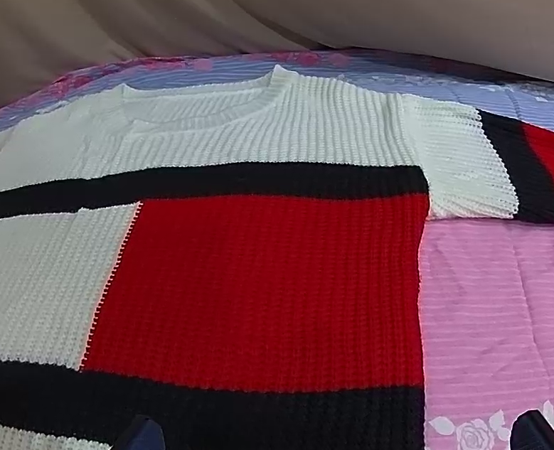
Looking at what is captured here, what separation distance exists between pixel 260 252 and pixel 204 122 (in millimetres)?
202

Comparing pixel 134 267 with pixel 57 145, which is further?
pixel 57 145

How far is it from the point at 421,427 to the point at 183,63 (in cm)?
59.5

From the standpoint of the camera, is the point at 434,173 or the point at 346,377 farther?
the point at 434,173

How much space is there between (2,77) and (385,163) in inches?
25.79

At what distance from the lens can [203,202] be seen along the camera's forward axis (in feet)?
1.19

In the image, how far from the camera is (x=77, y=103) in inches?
20.26

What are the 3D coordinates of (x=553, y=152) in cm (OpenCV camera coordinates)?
(28.0, -8.6, 39.0)

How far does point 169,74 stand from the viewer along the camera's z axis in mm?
616

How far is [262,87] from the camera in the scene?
495 millimetres

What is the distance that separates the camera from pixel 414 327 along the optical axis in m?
0.26

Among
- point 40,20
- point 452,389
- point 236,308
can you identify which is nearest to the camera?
point 452,389

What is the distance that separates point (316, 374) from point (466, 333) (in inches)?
4.08

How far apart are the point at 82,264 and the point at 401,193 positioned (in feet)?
0.85

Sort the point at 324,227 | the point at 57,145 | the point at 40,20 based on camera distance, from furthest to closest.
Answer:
the point at 40,20 > the point at 57,145 > the point at 324,227

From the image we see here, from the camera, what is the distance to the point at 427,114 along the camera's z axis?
436mm

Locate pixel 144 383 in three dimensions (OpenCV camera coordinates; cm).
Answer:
(-8.2, 9.2, 24.7)

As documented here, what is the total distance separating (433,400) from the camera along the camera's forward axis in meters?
0.23

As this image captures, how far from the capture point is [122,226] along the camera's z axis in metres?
0.35

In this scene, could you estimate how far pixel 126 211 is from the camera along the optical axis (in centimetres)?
36.3

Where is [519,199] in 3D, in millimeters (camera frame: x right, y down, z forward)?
(206, -28, 340)

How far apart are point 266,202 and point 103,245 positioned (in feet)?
0.45

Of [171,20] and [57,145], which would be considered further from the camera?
[171,20]
